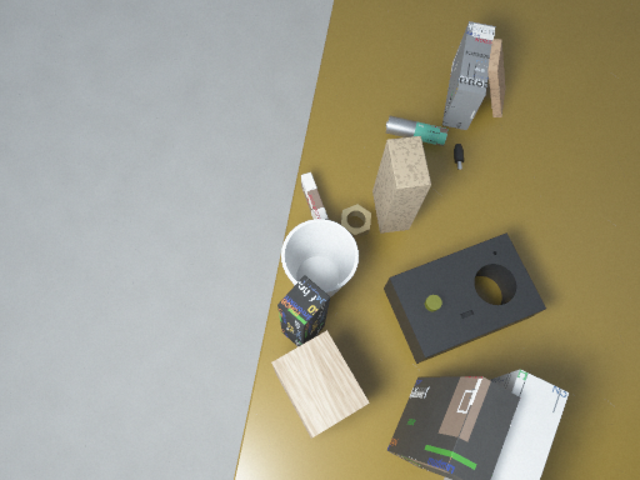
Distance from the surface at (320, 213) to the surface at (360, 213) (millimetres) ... 48 mm
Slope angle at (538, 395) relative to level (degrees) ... 0 degrees
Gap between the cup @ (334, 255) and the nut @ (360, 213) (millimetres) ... 30 mm
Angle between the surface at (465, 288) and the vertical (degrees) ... 90 degrees
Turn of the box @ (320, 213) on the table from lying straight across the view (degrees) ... 71 degrees
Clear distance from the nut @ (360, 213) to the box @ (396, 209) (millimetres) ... 9 mm
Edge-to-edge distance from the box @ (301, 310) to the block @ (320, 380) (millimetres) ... 5 mm
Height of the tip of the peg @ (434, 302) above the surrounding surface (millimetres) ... 9 mm
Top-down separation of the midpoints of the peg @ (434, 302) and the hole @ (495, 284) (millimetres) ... 69 mm
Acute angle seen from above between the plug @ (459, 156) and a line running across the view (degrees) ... 89 degrees
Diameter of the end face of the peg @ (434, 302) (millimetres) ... 15 mm
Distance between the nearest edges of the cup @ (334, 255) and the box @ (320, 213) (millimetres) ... 25 mm
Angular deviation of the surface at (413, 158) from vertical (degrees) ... 90 degrees
